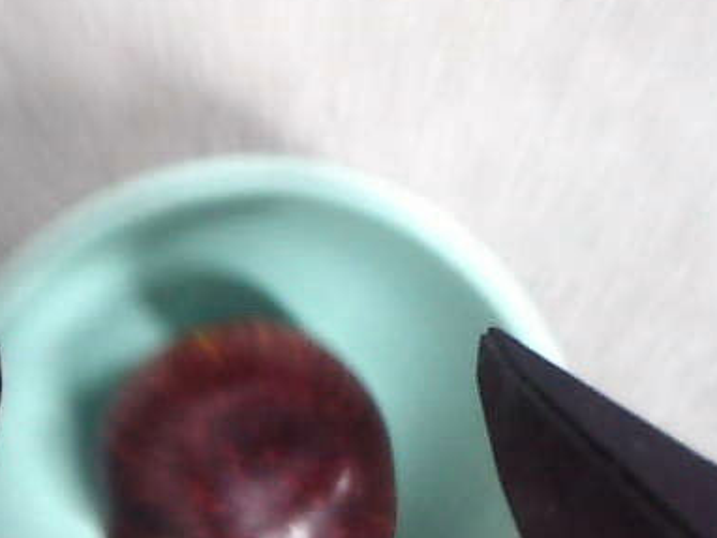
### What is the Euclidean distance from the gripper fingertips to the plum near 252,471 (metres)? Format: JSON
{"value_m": 0.036}

